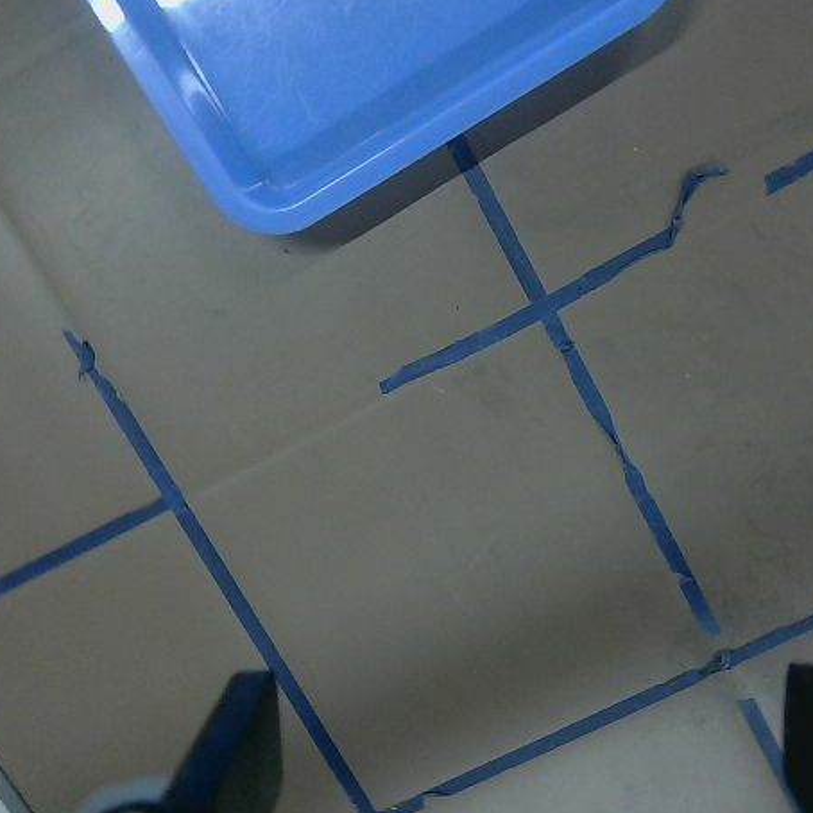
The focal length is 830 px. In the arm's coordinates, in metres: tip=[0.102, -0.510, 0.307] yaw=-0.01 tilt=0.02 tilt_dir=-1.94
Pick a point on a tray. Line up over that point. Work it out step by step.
Tray: pixel (301, 77)
Going straight down, the gripper lands at: (491, 419)
Offset right in the image ≈ -0.097 m
Offset up in the image ≈ 0.187 m
Image right, in the arm's axes = (cos(yaw), sin(yaw)) = (cos(-0.01), sin(-0.01)) = (1.000, -0.010)
Image up, in the arm's axes = (-sin(yaw), cos(yaw)) = (0.010, 1.000)
Move = offset right · image right + offset up · image up = -0.097 · (1.000, -0.010) + 0.187 · (0.010, 1.000) = (-0.095, 0.188) m
New position = tip + move = (0.102, -0.510) + (-0.095, 0.188) = (0.007, -0.322) m
Length of the move = √((-0.095)² + 0.188²) = 0.211 m
Lined up before moving (within 0.02 m)? 0.211 ≥ 0.02, so no
